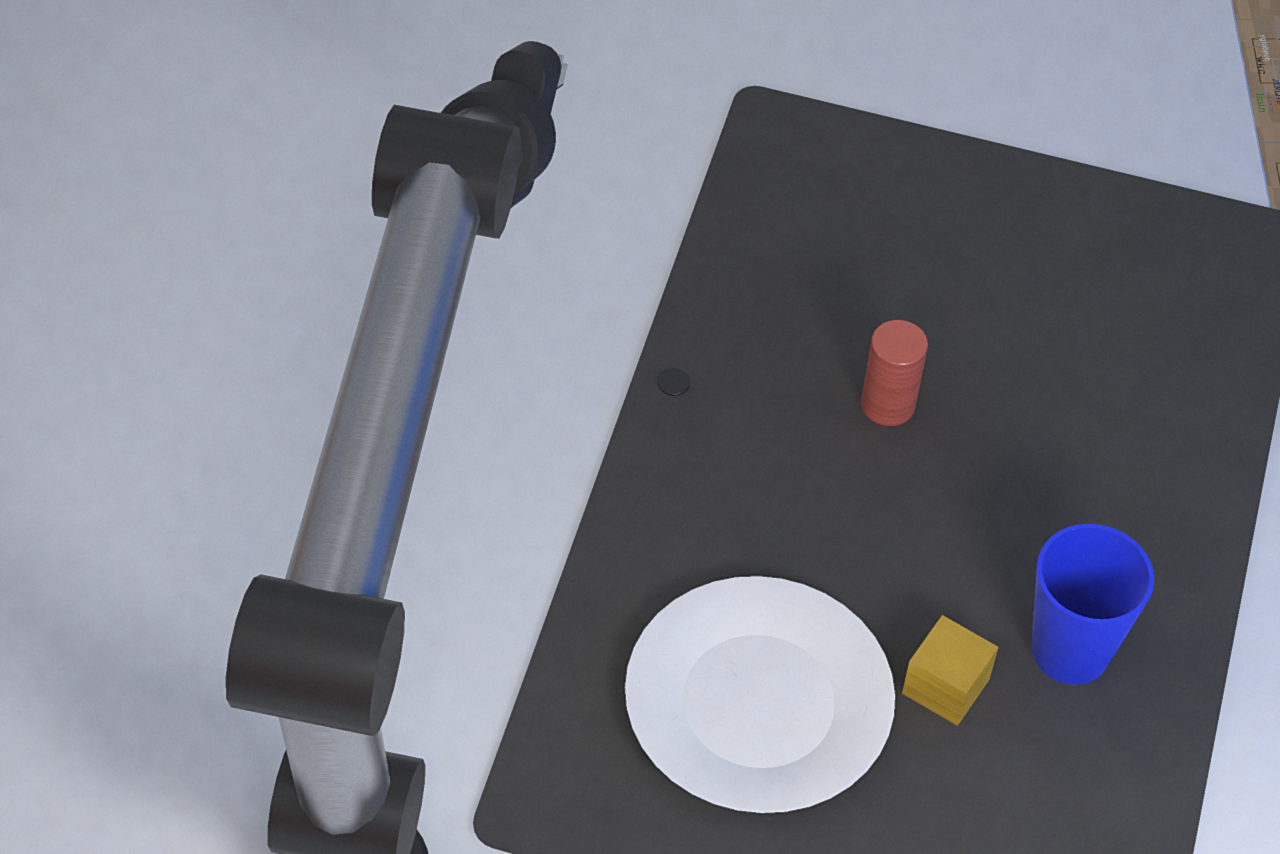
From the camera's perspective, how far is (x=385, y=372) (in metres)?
1.509

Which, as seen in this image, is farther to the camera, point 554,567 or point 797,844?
point 554,567

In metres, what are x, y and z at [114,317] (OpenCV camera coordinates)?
(-0.370, -0.077, 1.928)

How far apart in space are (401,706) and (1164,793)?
49.0 cm

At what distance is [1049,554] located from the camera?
173.8 centimetres

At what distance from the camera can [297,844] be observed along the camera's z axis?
1565 mm

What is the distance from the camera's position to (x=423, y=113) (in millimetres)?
1646

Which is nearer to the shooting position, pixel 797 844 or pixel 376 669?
pixel 376 669

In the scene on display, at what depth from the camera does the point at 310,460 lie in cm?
186.5

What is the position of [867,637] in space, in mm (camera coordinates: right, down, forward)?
(148, 137, 1778)

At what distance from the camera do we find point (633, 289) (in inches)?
77.12

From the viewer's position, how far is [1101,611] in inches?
70.43

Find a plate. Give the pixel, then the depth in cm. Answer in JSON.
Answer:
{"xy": [760, 694], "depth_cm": 176.4}

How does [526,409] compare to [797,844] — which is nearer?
[797,844]

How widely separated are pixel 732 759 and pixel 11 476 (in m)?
0.527

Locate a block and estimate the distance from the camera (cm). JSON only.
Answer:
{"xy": [949, 670], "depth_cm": 173.6}

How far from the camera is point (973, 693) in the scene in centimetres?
175.2

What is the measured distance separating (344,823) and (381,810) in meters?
0.023

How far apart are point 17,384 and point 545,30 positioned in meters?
0.497
